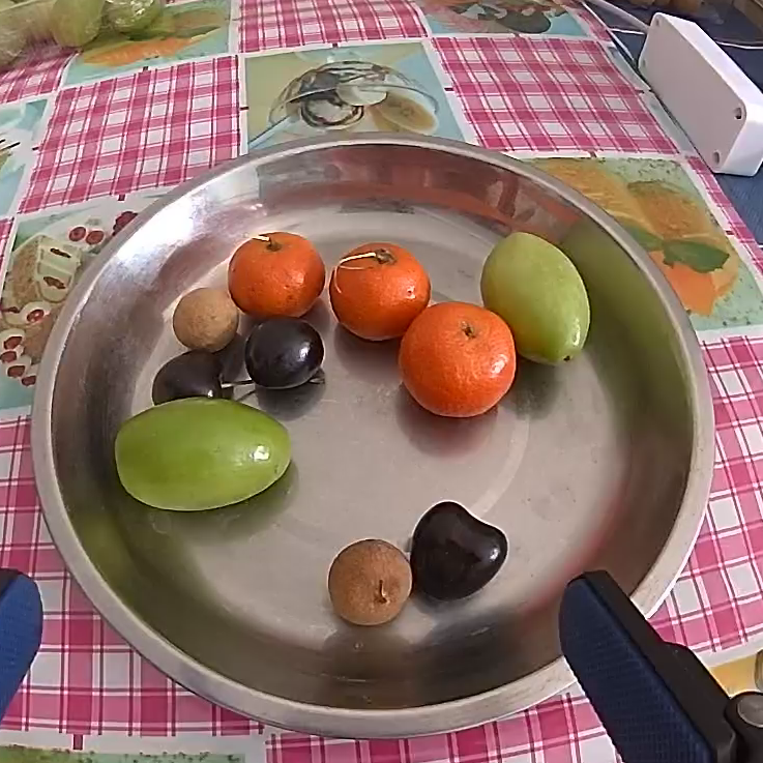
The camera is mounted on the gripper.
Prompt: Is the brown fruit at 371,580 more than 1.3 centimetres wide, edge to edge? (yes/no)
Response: Yes.

